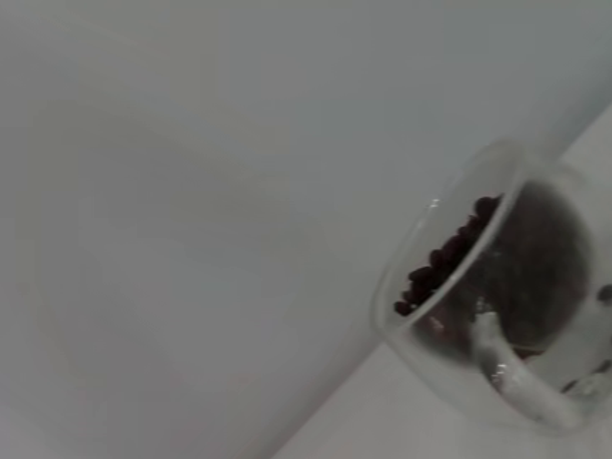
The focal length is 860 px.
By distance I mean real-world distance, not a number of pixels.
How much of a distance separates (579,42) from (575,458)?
24.5 cm

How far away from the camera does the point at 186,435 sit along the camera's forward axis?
656mm

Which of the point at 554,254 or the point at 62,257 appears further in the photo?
the point at 62,257

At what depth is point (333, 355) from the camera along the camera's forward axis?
1.978ft

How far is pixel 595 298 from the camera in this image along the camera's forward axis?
0.35m

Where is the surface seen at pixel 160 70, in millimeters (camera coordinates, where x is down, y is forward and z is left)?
(-93, 520, 85)

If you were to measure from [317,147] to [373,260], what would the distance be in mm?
86

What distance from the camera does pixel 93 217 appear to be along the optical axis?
0.58m

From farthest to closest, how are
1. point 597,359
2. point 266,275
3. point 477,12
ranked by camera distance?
point 266,275
point 477,12
point 597,359

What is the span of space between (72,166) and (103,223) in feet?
0.14

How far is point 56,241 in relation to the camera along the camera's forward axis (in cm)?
58.8

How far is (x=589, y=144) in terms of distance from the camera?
47.5 cm

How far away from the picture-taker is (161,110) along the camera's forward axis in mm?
533

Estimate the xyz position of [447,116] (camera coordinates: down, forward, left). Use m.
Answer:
(-0.067, 0.509, -0.083)

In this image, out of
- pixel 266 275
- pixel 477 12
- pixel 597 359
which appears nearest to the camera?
pixel 597 359

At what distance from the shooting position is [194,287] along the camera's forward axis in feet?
1.94

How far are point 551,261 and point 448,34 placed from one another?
0.615ft

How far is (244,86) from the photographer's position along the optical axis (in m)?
0.52

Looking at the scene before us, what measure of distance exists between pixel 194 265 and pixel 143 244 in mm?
36

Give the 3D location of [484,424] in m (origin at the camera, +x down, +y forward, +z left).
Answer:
(0.093, 0.404, -0.085)

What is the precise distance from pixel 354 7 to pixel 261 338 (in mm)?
240

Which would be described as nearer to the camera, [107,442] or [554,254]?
[554,254]

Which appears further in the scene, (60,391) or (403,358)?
(60,391)
